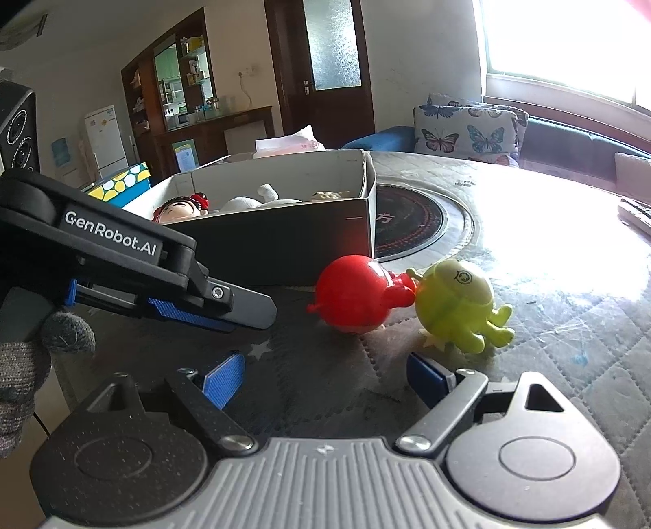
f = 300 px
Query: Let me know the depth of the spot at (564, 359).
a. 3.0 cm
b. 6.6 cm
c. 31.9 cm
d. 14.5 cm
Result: d
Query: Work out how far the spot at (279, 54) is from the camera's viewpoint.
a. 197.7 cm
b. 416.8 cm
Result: a
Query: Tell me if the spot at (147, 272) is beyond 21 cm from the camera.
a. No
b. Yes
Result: a
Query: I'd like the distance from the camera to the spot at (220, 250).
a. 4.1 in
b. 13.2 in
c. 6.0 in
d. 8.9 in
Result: d
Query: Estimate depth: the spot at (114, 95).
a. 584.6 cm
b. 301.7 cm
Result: b
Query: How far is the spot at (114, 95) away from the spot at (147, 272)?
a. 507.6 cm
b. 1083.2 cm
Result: a
